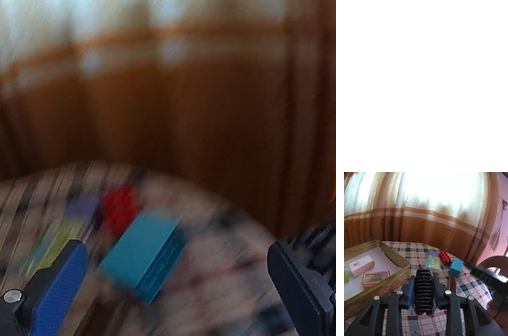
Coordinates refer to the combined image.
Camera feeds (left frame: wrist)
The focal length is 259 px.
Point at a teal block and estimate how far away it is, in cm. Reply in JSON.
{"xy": [146, 258], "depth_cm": 18.5}
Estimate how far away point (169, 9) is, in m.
0.325
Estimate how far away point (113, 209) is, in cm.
25.8
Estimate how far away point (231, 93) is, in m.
0.433
